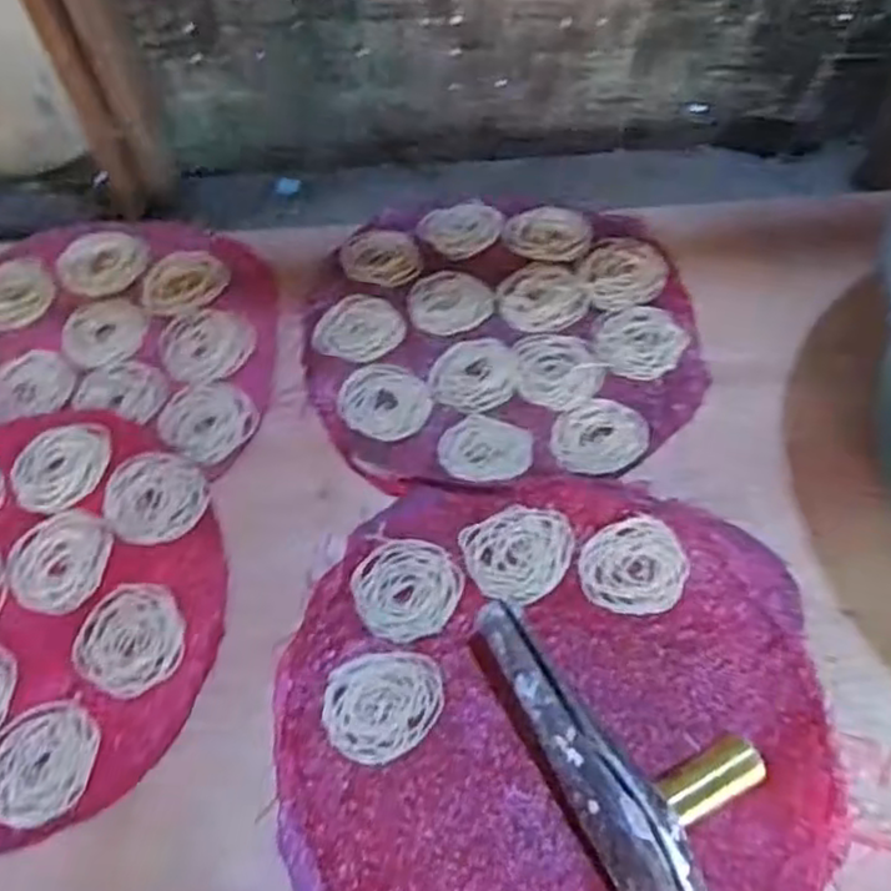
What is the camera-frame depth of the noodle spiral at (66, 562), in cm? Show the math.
Opposite edges: (7, 562), (107, 562)
Real size across the line of sight ≈ 7.8 cm
Size in the image = 107 - 7 = 100 px
Focal length ≈ 850 px
Distance from the camera = focal length × real size / size in the image = 850 × 7.8 / 100 = 66.3 cm
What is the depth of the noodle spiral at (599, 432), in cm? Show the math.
Opposite edges: (549, 437), (650, 437)
Real size across the line of sight ≈ 8.5 cm
Size in the image = 650 - 549 = 101 px
Distance from the camera = focal length × real size / size in the image = 850 × 8.5 / 101 = 71.5 cm
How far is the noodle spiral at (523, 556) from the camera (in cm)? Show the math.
Opposite edges: (458, 546), (575, 546)
Real size across the line of sight ≈ 9.0 cm
Size in the image = 575 - 458 = 117 px
Distance from the camera = focal length × real size / size in the image = 850 × 9.0 / 117 = 65.4 cm
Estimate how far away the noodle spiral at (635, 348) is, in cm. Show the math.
Opposite edges: (591, 343), (691, 343)
Real size across the line of sight ≈ 8.9 cm
Size in the image = 691 - 591 = 100 px
Distance from the camera = focal length × real size / size in the image = 850 × 8.9 / 100 = 75.7 cm
